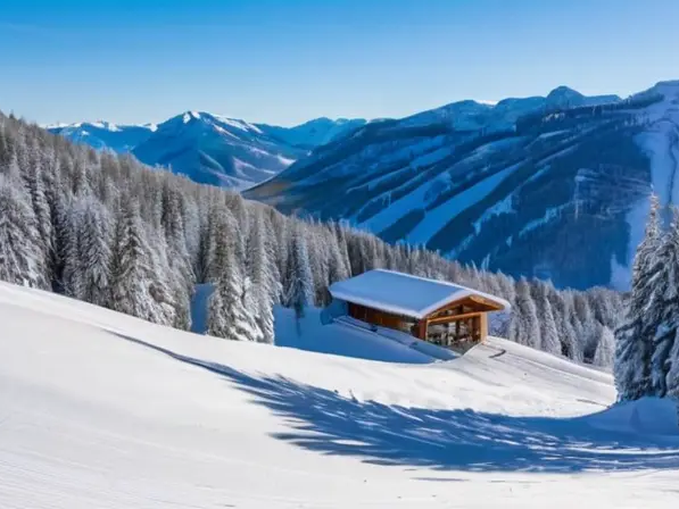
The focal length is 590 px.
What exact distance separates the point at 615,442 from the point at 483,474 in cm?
888

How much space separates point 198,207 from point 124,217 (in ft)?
127

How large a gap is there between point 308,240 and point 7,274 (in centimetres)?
4016

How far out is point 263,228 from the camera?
213ft

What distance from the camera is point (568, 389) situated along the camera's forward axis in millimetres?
39538

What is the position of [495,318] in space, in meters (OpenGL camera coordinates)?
(19.23, -7.98, -74.35)

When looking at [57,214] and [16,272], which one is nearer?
[16,272]

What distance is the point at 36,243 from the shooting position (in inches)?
1711

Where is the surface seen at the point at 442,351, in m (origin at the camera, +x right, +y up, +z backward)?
(8.07, -7.65, -46.78)

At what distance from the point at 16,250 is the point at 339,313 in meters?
29.8

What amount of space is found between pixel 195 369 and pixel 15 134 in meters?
60.8

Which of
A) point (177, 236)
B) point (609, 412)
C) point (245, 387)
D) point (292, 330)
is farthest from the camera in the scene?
point (177, 236)

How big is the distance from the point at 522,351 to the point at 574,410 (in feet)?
69.3

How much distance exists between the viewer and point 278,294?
58029mm

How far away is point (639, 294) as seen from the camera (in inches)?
1225

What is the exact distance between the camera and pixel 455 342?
51003mm

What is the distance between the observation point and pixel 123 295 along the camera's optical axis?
36.4 meters

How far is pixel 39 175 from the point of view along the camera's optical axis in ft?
177

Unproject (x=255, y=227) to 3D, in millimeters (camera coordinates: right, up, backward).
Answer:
(-9270, 2927, -63831)

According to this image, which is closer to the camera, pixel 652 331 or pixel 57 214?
pixel 652 331

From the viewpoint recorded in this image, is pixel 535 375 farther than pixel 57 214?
No

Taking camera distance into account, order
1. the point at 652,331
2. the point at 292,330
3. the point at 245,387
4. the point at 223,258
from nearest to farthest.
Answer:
the point at 245,387 → the point at 652,331 → the point at 223,258 → the point at 292,330

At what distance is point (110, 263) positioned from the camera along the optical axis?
3876 centimetres
